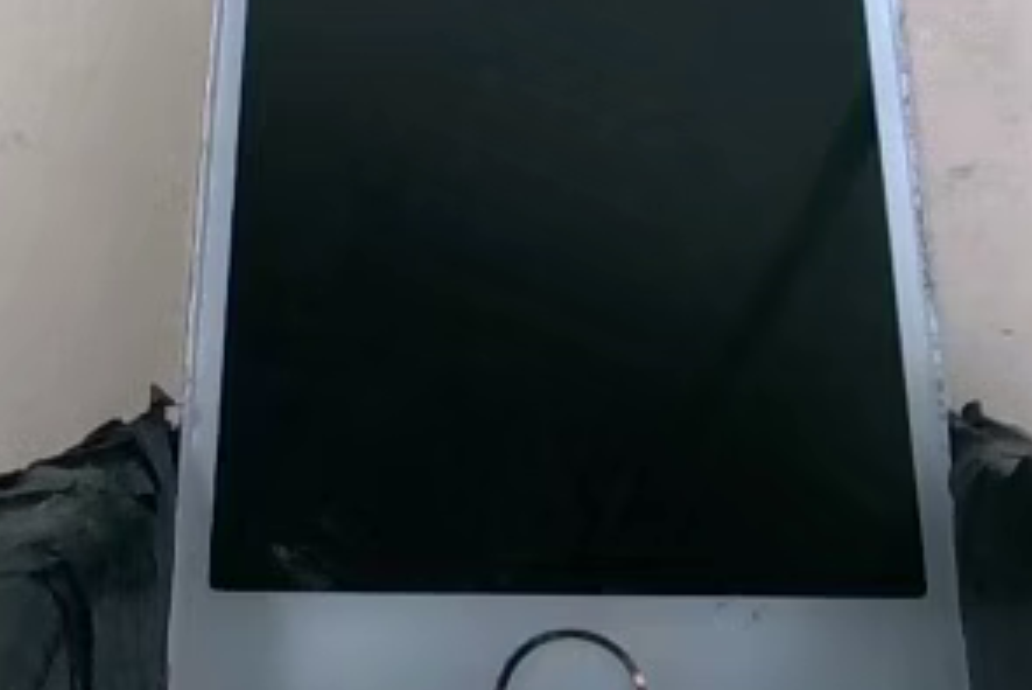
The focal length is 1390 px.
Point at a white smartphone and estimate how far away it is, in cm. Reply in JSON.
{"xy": [561, 166], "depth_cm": 10.3}
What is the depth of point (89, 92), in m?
0.11
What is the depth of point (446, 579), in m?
0.09
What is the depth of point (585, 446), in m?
0.10
